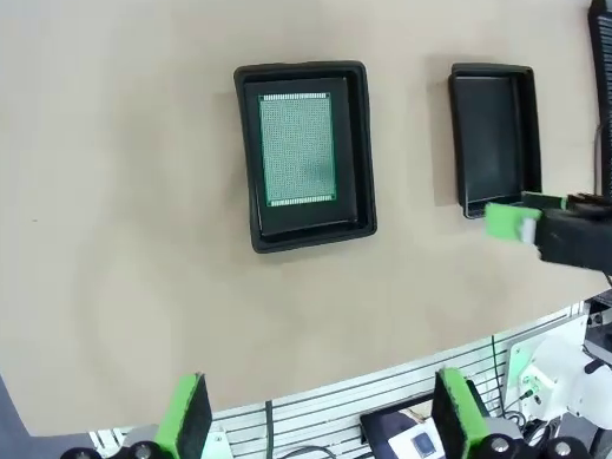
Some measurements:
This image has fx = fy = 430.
measured depth of the point at (577,430) - 2208 millimeters.
the point at (43,238) camera depth - 403 millimeters.
viewer distance to the point at (349,368) - 532 millimeters.
which farther the point at (504,281) or the point at (92,316) - The point at (504,281).
sensor-to-point at (473,366) distance - 769 millimeters.
camera range to the point at (0,241) - 388 millimeters.
